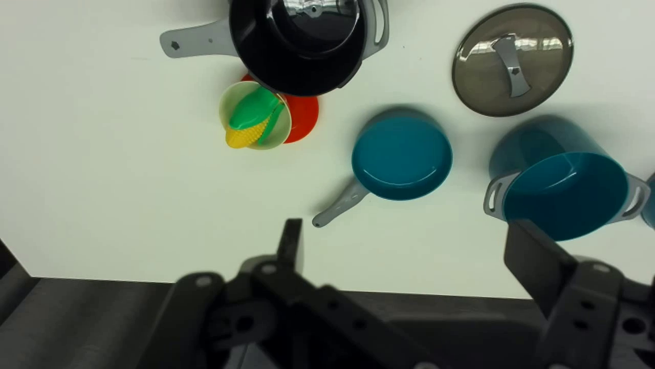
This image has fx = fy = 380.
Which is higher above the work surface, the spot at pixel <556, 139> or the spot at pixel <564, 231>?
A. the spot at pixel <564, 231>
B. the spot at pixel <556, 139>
A. the spot at pixel <564, 231>
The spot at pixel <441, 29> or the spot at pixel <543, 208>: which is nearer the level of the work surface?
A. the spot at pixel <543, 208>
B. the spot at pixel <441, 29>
B. the spot at pixel <441, 29>
